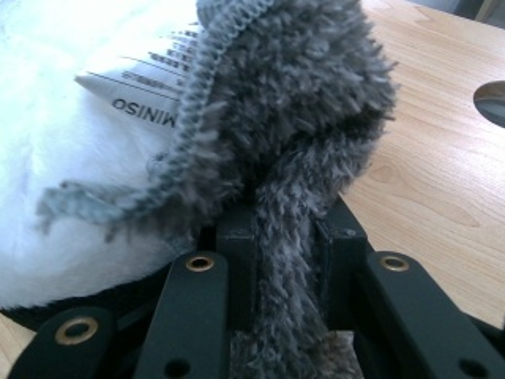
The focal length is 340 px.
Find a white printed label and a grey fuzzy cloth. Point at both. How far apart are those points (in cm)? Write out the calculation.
White printed label: at (136, 78), depth ≈ 7.7 cm
Grey fuzzy cloth: at (288, 100), depth ≈ 7.8 cm
Offset in the image plane ≈ 3.4 cm
Depth offset = 7.8 − 7.7 = 0.1 cm
Total distance = √(offset in the image plane² + depth offset²) = √(3.4² + 0.1²) = 3.4 cm
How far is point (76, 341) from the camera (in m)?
0.05
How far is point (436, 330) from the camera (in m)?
0.05
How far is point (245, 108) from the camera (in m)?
0.08
